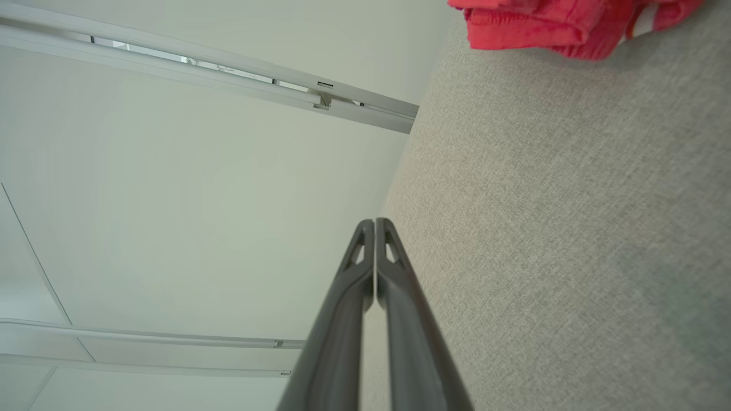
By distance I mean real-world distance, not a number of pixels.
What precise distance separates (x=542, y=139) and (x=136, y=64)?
0.768 meters

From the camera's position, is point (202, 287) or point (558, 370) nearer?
point (558, 370)

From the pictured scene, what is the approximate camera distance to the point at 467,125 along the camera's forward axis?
0.813 feet

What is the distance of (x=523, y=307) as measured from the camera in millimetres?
163

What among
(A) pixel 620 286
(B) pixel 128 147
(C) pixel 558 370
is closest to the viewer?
(A) pixel 620 286

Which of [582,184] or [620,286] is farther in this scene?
[582,184]

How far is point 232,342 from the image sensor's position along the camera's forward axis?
112.9cm

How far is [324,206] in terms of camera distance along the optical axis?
822 millimetres

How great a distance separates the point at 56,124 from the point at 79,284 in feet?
1.921

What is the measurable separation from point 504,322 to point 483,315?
1.8 centimetres

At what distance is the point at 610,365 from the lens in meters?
0.118

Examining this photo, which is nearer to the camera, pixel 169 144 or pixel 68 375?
pixel 169 144

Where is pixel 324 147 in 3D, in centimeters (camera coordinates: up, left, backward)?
(14.6, 10.7, -72.2)

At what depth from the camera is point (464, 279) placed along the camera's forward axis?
0.710 feet

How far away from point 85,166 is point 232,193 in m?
0.362

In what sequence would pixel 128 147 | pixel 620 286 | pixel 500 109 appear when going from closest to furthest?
pixel 620 286
pixel 500 109
pixel 128 147

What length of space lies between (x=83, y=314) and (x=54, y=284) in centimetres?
16.4

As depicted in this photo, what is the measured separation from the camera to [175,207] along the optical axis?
777mm

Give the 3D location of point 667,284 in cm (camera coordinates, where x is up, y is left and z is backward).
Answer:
(-3.1, -11.7, -10.4)

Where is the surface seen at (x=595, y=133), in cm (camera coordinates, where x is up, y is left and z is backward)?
(3.6, -11.5, -13.8)

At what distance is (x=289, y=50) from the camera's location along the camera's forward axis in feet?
1.960

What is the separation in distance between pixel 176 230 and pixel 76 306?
22.82 inches

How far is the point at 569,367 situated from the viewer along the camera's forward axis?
13.4cm
